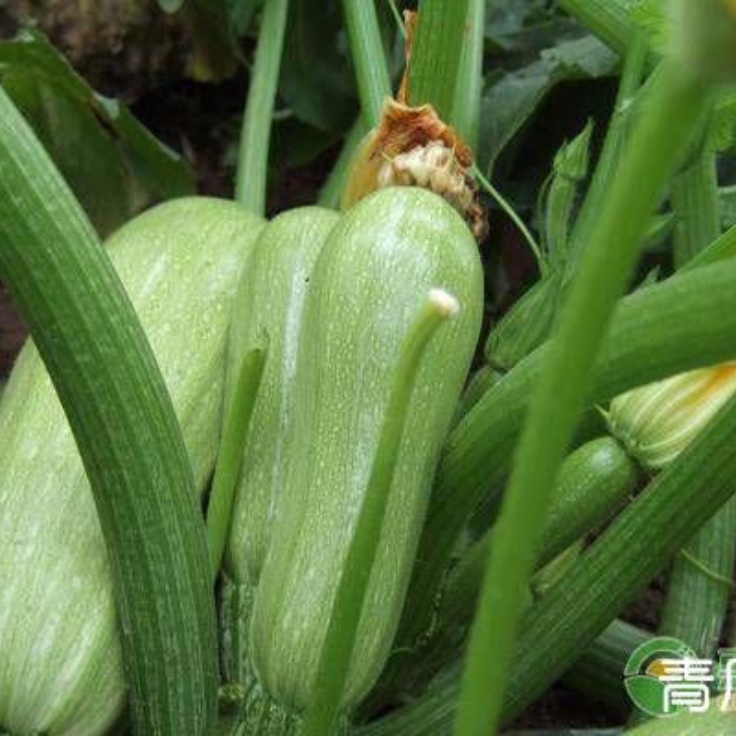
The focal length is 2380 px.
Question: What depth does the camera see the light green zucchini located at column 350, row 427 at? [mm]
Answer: The camera is 894 millimeters from the light green zucchini located at column 350, row 427.

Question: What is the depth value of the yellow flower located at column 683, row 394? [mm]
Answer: The camera is 923 millimeters from the yellow flower located at column 683, row 394.

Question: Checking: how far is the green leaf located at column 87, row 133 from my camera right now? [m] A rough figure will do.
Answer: Maybe 1.18 meters.

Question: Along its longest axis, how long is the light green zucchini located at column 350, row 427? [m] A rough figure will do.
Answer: That's around 0.20 meters.

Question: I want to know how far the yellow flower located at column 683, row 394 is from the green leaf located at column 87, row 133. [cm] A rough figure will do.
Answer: Around 38 centimeters.

